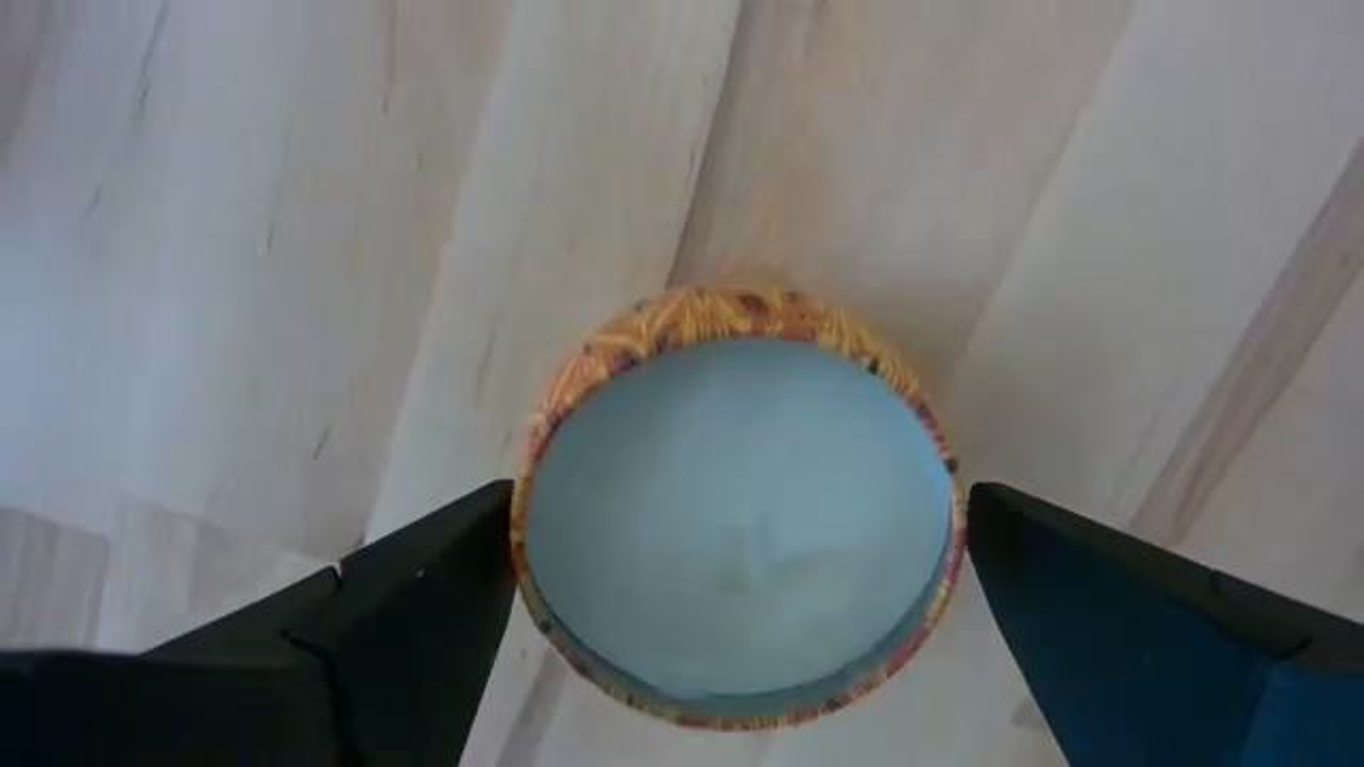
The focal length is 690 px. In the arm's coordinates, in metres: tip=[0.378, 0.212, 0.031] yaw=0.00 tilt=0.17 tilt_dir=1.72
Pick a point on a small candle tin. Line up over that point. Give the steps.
Small candle tin: at (734, 508)
Going straight down, the gripper lands at: (752, 511)
Error right in the image ≈ -0.004 m
Error up in the image ≈ 0.006 m
Image right, in the arm's axes = (cos(yaw), sin(yaw)) = (cos(0.00), sin(0.00)) = (1.000, 0.000)
Image up, in the arm's axes = (-sin(yaw), cos(yaw)) = (0.000, 1.000)
Move = error right · image right + error up · image up = -0.004 · (1.000, 0.000) + 0.006 · (0.000, 1.000) = (-0.004, 0.006) m
New position = tip + move = (0.378, 0.212) + (-0.004, 0.006) = (0.374, 0.218) m
Length of the move = √((-0.004)² + 0.006²) = 0.007 m
Lined up before moving (within 0.02 m)? 0.007 < 0.02, so yes
